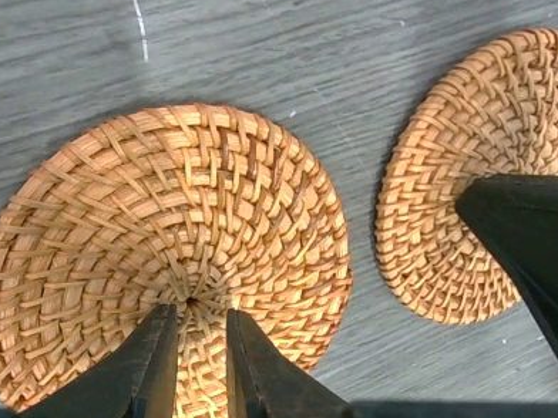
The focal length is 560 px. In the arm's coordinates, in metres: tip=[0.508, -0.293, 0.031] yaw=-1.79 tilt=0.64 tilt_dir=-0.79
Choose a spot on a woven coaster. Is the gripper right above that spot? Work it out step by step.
Woven coaster: pixel (197, 208)
Spot straight below the gripper: (192, 309)
Gap right in the image ≈ 0.001 m
Gap up in the image ≈ 0.029 m
Image right, in the arm's axes = (cos(yaw), sin(yaw)) = (cos(-1.79), sin(-1.79)) = (-0.217, -0.976)
Image up, in the arm's axes = (-sin(yaw), cos(yaw)) = (0.976, -0.217)
Move = gap right × image right + gap up × image up = 0.001 × (-0.217, -0.976) + 0.029 × (0.976, -0.217) = (0.028, -0.007) m
New position = tip + move = (0.508, -0.293) + (0.028, -0.007) = (0.536, -0.300) m
Distance to move = √(0.028² + (-0.007)²) = 0.029 m
Lined up (within 0.02 m)? 0.029 ≥ 0.02, so no
